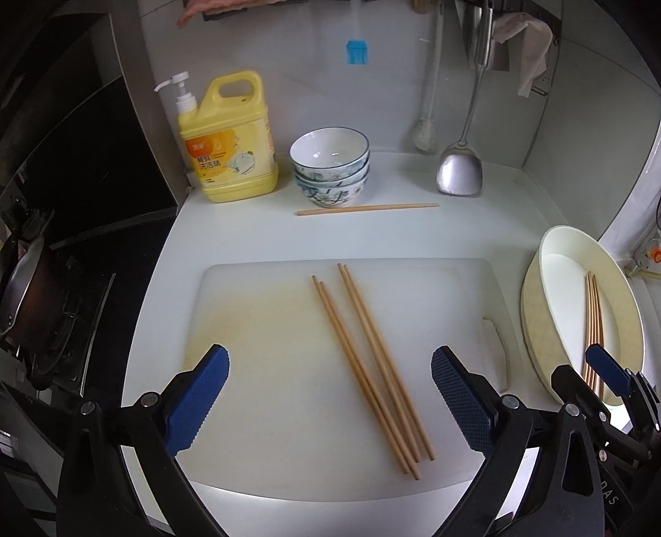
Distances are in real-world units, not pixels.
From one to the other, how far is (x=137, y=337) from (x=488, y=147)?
727mm

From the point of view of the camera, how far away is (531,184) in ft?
1.36

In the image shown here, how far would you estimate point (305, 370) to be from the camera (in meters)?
0.24

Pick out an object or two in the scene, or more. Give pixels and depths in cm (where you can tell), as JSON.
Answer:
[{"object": "white cutting board", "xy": [265, 331], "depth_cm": 27.1}, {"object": "brush", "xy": [426, 132], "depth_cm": 38.6}, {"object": "steel spatula", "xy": [461, 165], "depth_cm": 36.6}, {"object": "pan", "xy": [25, 289]}, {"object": "yellow detergent jug", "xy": [229, 141], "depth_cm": 32.0}, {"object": "basin", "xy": [537, 289], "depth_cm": 22.5}]

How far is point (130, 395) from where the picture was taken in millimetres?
229

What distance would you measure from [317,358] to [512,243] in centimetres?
37.2

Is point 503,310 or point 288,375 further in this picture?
point 503,310

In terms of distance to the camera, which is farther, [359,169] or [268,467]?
[359,169]

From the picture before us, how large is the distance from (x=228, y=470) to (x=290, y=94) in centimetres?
52.4

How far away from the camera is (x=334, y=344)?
259 millimetres

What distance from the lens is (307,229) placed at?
0.38m

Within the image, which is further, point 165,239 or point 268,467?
point 165,239

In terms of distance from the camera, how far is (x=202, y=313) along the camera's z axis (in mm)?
285

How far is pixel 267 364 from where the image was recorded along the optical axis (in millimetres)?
249

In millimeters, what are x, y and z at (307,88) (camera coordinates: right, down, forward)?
(-37, -311, 334)

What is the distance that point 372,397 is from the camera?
0.735 ft

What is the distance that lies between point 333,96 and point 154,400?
0.45m

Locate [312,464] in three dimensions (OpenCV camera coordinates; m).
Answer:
(-0.017, 0.178, 0.190)
